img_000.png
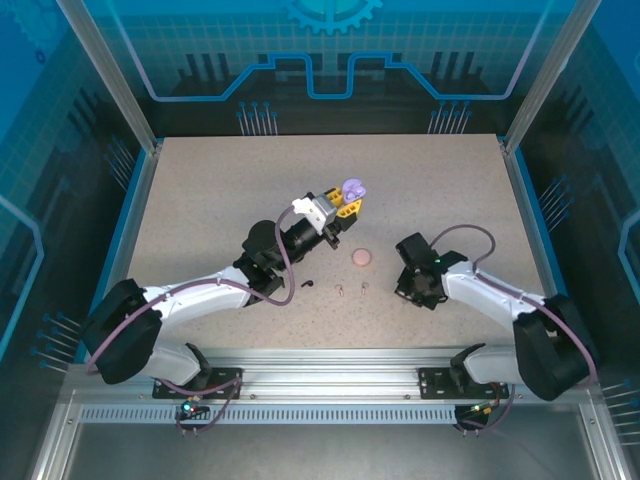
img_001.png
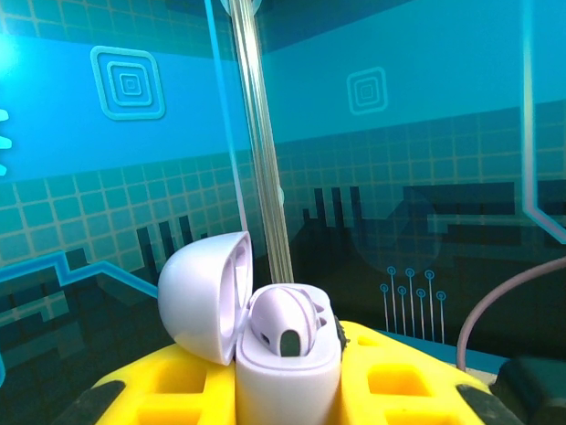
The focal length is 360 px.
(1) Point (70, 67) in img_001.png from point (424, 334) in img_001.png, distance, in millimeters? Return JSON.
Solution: {"answer_mm": 762}
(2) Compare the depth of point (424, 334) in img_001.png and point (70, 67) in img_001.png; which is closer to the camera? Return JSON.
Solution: {"answer": "point (70, 67) in img_001.png"}
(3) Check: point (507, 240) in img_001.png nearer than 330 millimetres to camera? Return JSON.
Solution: {"answer": false}
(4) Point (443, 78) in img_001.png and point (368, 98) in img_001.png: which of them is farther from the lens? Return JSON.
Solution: {"answer": "point (368, 98) in img_001.png"}
